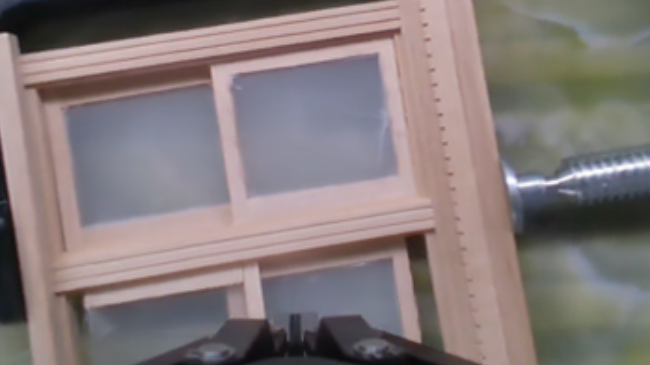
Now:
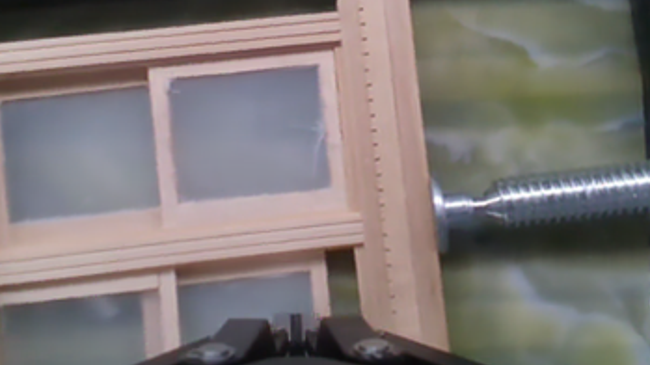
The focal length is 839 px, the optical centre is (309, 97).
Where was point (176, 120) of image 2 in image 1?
[240, 116]
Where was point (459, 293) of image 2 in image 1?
[525, 275]
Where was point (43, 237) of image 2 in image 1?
[115, 239]
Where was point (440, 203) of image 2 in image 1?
[513, 184]
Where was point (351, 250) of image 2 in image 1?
[422, 236]
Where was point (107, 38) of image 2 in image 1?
[169, 38]
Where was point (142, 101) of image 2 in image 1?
[206, 99]
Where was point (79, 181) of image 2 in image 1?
[146, 182]
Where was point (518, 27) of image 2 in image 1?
[574, 7]
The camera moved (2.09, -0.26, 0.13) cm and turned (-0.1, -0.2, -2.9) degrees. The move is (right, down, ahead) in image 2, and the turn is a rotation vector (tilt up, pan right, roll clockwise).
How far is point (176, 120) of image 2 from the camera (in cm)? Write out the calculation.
Match in image 1: (240, 116)
Lens distortion: small
Without the rotation = (240, 116) rotated by (0.1, 0.2, 2.9) degrees = (242, 111)
Disparity in x = 242 - 176 = 66 px
Pixels from centre = 242 - 309 = -67 px
Depth = (focal length × move right - pixels from centre × move ahead) / disparity = (839 × 2.09 - (-67) × 0.13) / 66 = (1753.51 - (-8.71)) / 66 = 1762.22 / 66 = 26.7 cm
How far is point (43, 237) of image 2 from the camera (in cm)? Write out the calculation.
Match in image 1: (115, 239)
Lens distortion: small
Without the rotation = (115, 239) rotated by (0.1, 0.2, 2.9) degrees = (111, 227)
Disparity in x = 111 - 43 = 68 px
Pixels from centre = 111 - 309 = -198 px
Depth = (focal length × move right - pixels from centre × move ahead) / disparity = (839 × 2.09 - (-198) × 0.13) / 68 = (1753.51 - (-25.74)) / 68 = 1779.25 / 68 = 26.2 cm
